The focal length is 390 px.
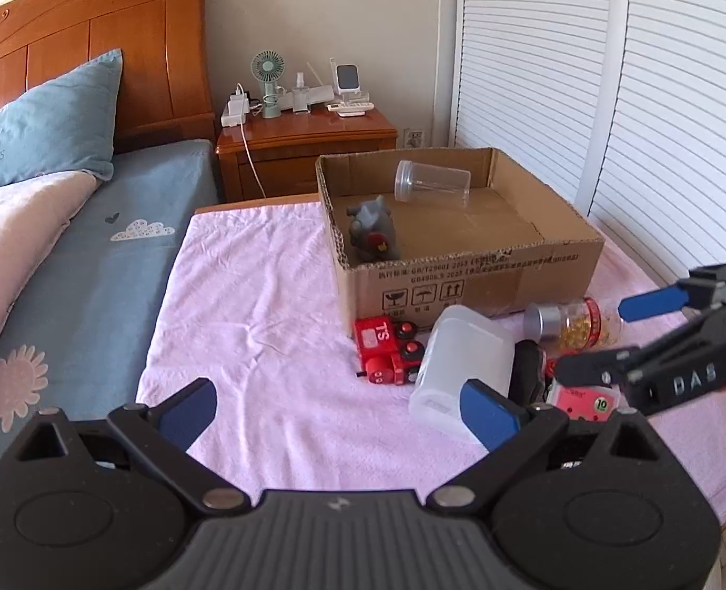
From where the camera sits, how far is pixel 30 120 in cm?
66.9

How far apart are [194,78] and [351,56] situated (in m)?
0.542

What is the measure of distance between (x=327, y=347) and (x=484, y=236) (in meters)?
0.227

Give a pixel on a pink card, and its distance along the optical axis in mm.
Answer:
(588, 402), 237 mm

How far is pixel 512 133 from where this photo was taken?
1003 millimetres

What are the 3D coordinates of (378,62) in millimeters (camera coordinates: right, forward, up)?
(65, 1200, 811)

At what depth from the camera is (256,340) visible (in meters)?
0.329

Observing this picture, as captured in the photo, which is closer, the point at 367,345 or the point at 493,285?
the point at 367,345

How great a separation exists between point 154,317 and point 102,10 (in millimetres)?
1050

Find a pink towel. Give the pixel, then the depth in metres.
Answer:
(259, 305), 0.365 metres

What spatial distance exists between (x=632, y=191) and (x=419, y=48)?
0.959 m

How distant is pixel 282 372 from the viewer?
306mm

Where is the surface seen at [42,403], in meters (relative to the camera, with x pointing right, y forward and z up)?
(-0.382, 0.341, -0.134)

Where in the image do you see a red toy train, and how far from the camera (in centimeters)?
[388, 352], 28.9 centimeters

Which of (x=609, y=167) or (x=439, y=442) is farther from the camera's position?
(x=609, y=167)

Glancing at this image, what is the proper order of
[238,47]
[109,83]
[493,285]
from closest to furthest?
[493,285] → [109,83] → [238,47]

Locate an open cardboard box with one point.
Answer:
(475, 279)

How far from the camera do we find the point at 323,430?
0.267m

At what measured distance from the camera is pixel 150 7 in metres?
0.783

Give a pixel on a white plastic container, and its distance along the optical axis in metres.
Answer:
(464,358), 0.248 metres

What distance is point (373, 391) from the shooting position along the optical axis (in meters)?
0.294

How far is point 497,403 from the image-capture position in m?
0.110
